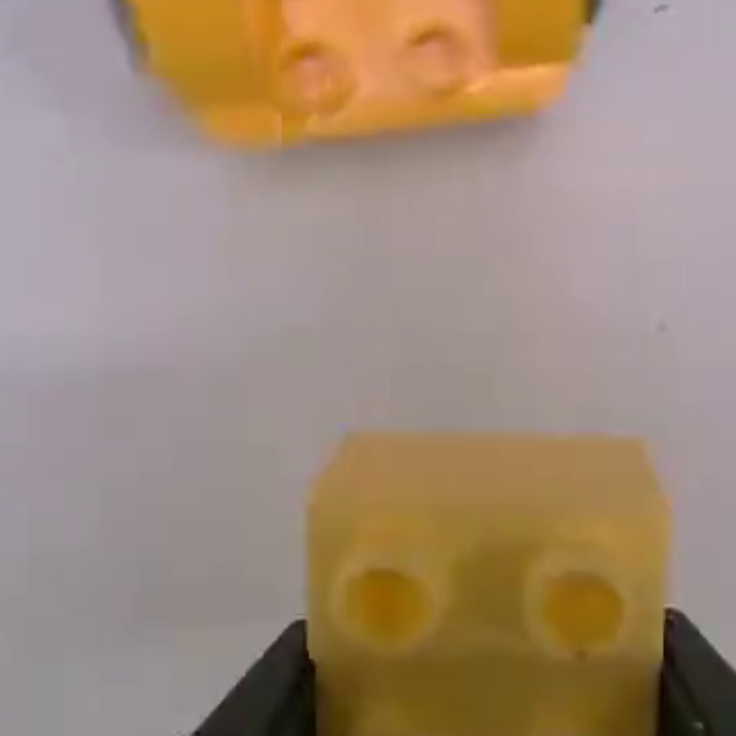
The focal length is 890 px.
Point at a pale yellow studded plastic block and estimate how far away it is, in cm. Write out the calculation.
Location: (487, 582)
Opposite edges: (310, 645), (660, 655)
Size in the image = √((660 − 310)² + (655 − 645)²) = 350 px
Actual size ≈ 3.1 cm
Distance = focal length × actual size ÷ size in the image = 890 × 3.1 ÷ 350 = 7.9 cm
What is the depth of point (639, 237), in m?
0.14
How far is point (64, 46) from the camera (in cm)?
13.5
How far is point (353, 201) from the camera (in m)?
0.14
